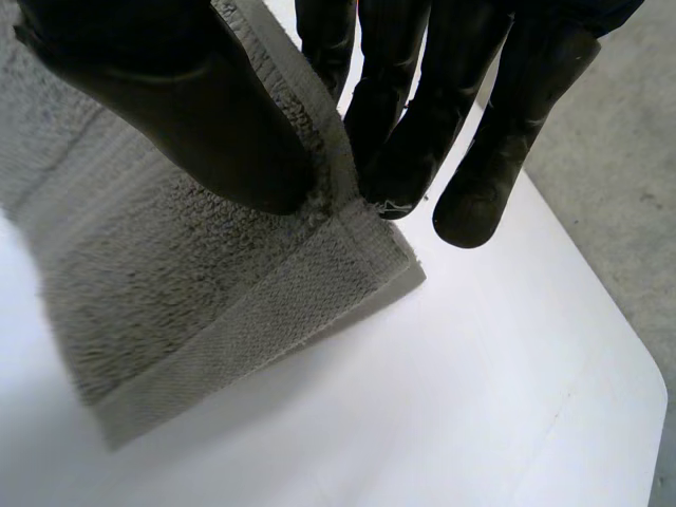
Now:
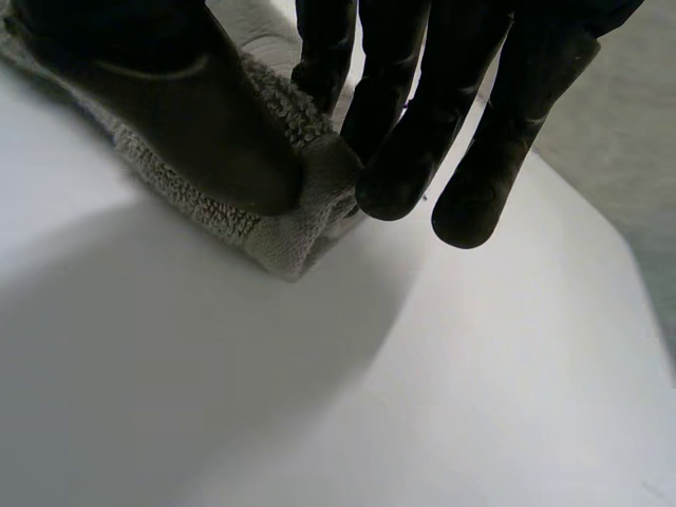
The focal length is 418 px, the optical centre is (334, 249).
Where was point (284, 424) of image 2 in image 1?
[270, 492]
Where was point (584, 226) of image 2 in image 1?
[616, 367]
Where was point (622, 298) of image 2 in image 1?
[624, 452]
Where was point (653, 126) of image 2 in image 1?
out of view
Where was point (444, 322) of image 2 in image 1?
[415, 443]
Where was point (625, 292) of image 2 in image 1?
[633, 446]
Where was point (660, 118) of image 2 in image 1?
out of view
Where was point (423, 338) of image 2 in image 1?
[392, 452]
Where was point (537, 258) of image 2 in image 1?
[537, 397]
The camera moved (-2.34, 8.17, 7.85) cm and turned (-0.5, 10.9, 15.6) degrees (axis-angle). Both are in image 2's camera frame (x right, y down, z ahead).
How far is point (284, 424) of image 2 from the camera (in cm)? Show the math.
Same point in image 1: (270, 492)
Lens distortion: small
Without the rotation = (270, 492) rotated by (0.5, -10.9, -15.6) degrees = (258, 514)
Disparity in y = 514 − 424 = 90 px
Pixels from centre = 514 − 249 = 265 px
Depth = (focal length × move down − pixels from centre × move ahead) ÷ disparity = (418 × 8.17 − 265 × 7.85) ÷ 90 = (3415.06 − 2080.25) ÷ 90 = 1334.81 ÷ 90 = 14.8 cm
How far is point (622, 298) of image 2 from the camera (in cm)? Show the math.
Same point in image 1: (624, 452)
Lens distortion: small
Without the rotation = (624, 452) rotated by (0.5, -10.9, -15.6) degrees = (555, 360)
Disparity in x = 555 − 622 = -67 px
Pixels from centre = 555 − 334 = 221 px
Depth = (focal length × move right − pixels from centre × move ahead) ÷ disparity = (418 × (-2.34) − 221 × 7.85) ÷ (-67) = (-978.12 − 1734.85) ÷ (-67) = -2712.97 ÷ (-67) = 40.5 cm
